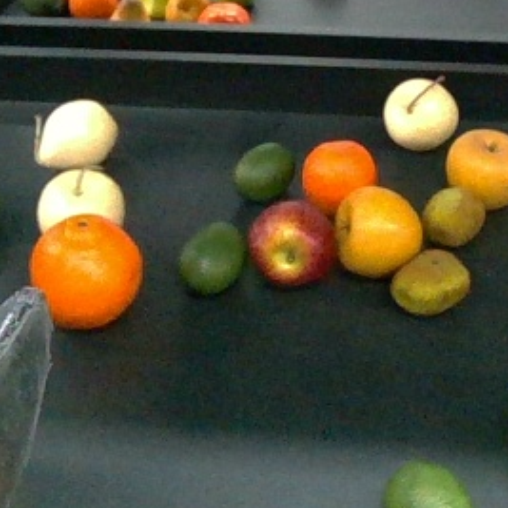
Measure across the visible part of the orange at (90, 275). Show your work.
Actual size ≈ 9.7 cm
Edge pixels: (61, 221), (113, 318)
Size in pixels = √((113 - 61)² + (318 - 221)²) = 110 px
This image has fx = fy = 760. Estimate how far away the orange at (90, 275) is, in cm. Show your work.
Depth = focal length × actual size / size in pixels = 760 × 9.7 / 110 = 67.0 cm
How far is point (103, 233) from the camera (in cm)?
66.8
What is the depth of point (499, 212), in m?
0.828
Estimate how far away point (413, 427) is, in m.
0.589
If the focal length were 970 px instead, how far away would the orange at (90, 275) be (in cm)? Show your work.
Depth = focal length × actual size / size in pixels = 970 × 9.7 / 110 = 85.5 cm
